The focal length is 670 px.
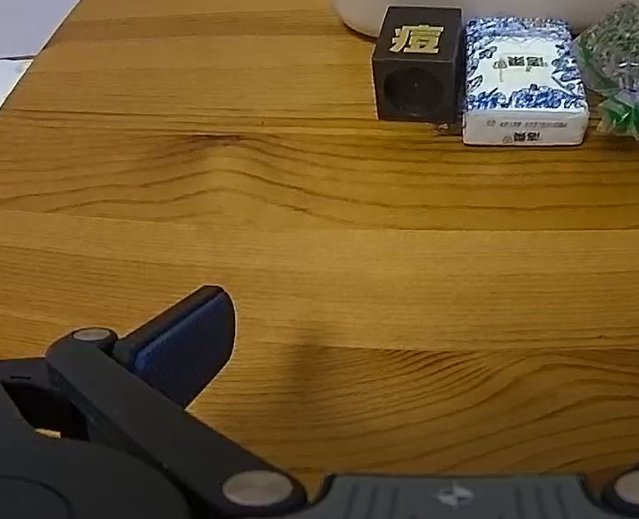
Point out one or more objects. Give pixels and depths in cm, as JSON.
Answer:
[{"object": "black cube", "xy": [419, 75], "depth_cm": 25.1}, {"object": "blue-and-white packet", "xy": [524, 93], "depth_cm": 23.8}, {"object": "wooden table", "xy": [365, 231], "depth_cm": 23.9}]

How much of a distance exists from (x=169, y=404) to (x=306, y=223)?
0.17m

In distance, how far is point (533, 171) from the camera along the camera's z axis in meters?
0.24

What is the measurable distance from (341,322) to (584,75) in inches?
5.33

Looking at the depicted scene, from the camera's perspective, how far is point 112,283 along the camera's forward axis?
0.24 meters

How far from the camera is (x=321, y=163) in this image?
0.27m

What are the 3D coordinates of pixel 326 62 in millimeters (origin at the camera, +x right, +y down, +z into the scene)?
(2, -92, 306)

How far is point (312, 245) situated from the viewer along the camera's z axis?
240 mm

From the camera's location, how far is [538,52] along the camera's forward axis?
0.827ft

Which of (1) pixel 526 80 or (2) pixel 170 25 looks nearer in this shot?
(1) pixel 526 80

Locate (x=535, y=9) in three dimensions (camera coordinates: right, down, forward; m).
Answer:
(0.095, -0.110, 0.270)

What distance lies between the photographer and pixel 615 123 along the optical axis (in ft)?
0.75

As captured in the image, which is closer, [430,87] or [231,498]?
[231,498]

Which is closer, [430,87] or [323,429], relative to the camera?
[323,429]

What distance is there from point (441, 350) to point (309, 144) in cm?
10.9

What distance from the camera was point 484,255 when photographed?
8.83 inches

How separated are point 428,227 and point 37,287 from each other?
15.3 centimetres

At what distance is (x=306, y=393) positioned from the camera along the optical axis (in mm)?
205
